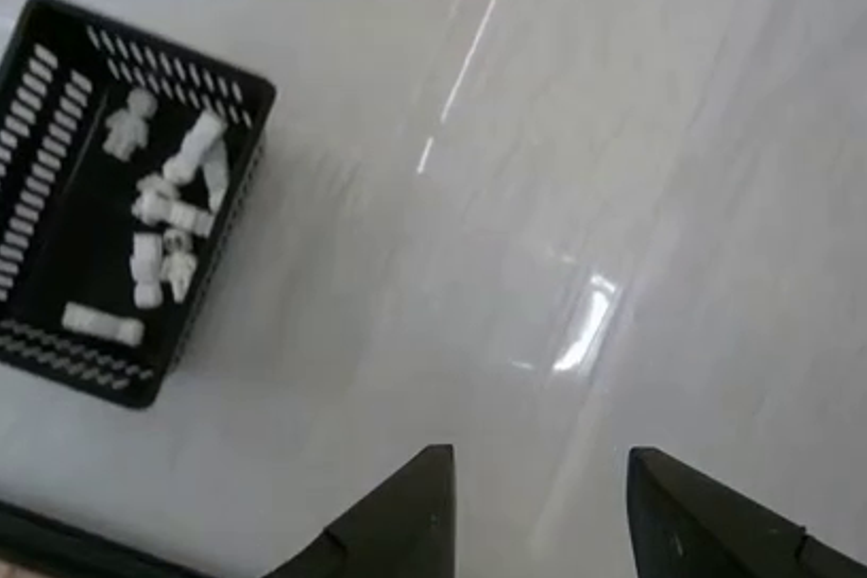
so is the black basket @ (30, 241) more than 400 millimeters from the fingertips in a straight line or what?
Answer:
no
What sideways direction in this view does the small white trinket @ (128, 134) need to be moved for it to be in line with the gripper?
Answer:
right
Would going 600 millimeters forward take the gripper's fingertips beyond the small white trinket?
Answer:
yes
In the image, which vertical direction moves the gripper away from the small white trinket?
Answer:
down
